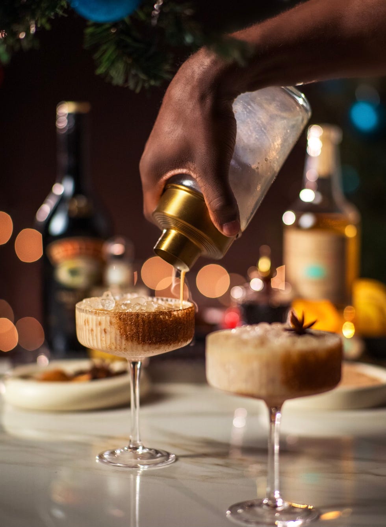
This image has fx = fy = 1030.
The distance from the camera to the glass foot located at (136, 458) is 91 centimetres.
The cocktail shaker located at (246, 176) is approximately 7 centimetres in width.
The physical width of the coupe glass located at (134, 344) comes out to 9 centimetres.
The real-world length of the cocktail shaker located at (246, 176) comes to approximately 18 centimetres.
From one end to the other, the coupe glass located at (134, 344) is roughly 15 centimetres.
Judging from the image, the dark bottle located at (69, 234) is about 35 centimetres long.
